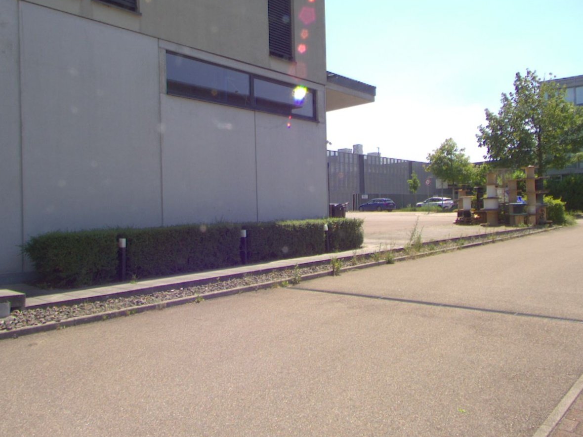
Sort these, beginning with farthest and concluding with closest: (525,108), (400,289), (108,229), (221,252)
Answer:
1. (525,108)
2. (221,252)
3. (108,229)
4. (400,289)

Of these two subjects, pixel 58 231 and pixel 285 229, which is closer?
pixel 58 231

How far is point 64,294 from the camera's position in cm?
724

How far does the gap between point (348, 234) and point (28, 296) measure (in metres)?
8.53

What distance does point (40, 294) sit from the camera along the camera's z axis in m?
7.21

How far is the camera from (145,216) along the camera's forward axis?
399 inches

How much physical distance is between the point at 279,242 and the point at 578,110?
33614mm

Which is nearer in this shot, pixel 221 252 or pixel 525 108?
pixel 221 252

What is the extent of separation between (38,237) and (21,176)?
1161mm

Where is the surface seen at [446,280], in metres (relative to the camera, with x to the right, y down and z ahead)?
(2.94, 1.13, 9.42)

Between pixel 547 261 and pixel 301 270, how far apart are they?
19.9 ft

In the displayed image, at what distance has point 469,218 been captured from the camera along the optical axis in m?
26.3

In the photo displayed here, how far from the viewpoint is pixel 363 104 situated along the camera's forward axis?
683 inches

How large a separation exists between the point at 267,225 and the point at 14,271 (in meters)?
5.20

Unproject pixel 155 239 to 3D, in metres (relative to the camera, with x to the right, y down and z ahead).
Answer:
(-2.53, 0.37, 8.87)

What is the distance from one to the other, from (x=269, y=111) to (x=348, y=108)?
5654 mm

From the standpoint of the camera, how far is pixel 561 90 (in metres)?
35.1

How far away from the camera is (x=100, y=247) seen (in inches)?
320

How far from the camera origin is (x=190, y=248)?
9476 mm

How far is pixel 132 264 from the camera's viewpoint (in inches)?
337

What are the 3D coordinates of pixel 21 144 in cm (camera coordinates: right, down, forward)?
(-474, -125, 826)

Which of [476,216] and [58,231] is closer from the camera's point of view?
[58,231]

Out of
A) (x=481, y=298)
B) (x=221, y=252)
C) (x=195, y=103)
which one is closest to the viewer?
(x=481, y=298)
